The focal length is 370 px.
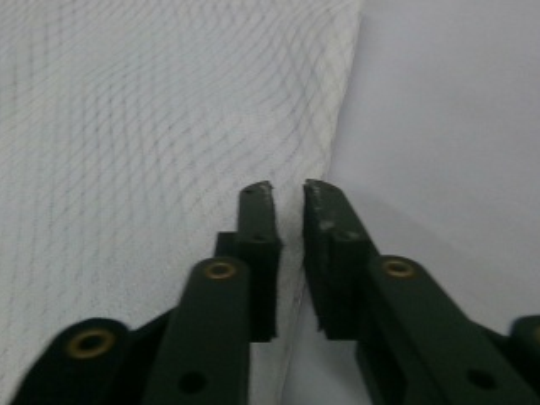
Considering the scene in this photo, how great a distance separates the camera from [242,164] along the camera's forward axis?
0.126m

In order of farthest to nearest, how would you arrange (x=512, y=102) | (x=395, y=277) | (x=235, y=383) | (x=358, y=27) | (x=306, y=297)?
1. (x=358, y=27)
2. (x=512, y=102)
3. (x=306, y=297)
4. (x=395, y=277)
5. (x=235, y=383)

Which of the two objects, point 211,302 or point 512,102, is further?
point 512,102

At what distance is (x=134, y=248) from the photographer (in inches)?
4.63

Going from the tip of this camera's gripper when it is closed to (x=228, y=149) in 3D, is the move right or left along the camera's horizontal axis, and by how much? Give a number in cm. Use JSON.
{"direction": "left", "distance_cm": 2.2}

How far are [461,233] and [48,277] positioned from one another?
12.9 centimetres

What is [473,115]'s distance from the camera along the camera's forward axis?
12.4 centimetres

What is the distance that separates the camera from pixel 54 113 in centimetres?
15.0

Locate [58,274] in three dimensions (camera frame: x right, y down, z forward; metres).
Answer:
(-0.069, 0.023, 0.118)

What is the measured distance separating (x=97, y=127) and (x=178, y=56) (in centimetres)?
4.5

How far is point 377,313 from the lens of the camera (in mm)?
64

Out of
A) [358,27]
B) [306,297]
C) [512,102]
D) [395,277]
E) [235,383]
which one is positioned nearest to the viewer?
[235,383]

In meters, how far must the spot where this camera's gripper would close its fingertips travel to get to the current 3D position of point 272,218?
0.031

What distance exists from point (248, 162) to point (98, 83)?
0.080 metres

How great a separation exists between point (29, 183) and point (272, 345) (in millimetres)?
111

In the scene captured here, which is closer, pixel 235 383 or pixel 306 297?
pixel 235 383

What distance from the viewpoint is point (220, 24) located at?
0.527ft

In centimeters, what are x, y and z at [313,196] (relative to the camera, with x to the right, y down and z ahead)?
(1.1, -0.1, 9.0)

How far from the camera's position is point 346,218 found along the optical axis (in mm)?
80

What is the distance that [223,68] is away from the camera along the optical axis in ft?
0.487

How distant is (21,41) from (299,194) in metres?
0.168

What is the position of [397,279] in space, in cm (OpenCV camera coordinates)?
(2.3, 1.4, 6.6)

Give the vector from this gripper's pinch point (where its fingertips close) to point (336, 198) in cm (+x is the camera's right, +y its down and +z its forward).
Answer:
(0.8, -0.7, -2.4)

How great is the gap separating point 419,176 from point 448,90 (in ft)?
0.123

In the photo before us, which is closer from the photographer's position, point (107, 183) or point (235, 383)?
point (235, 383)

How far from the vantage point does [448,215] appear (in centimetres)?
11.0

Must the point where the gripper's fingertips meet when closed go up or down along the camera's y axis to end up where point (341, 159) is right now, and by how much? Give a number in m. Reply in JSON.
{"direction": "up", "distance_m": 0.021}
